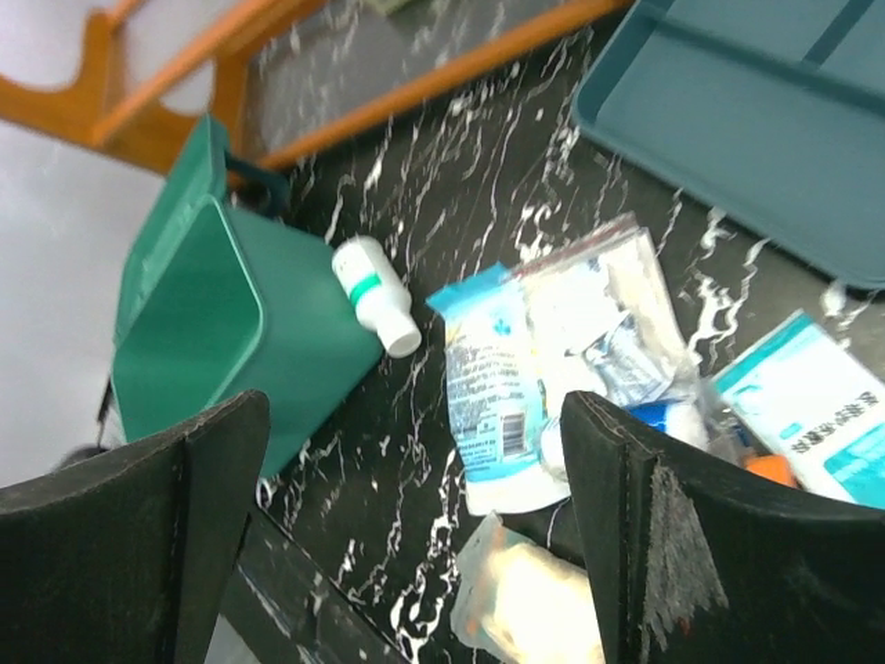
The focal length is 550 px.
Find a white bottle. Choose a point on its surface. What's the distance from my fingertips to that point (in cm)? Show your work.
Where the fingertips would meet: pixel (413, 398), depth ≈ 14.9 cm
White bottle: pixel (376, 291), depth ≈ 41.7 cm
Forward = object depth − fingertip depth = 41.7 − 14.9 = 26.8 cm
Right of the fingertips ≈ -4.3 cm
Down from the fingertips ≈ -5.2 cm
Total distance = √(forward² + right² + down²) = √(26.8² + (-4.3)² + (-5.2)²) = 27.6 cm
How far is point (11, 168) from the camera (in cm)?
62.4
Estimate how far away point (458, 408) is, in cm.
37.1
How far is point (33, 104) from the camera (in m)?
0.483
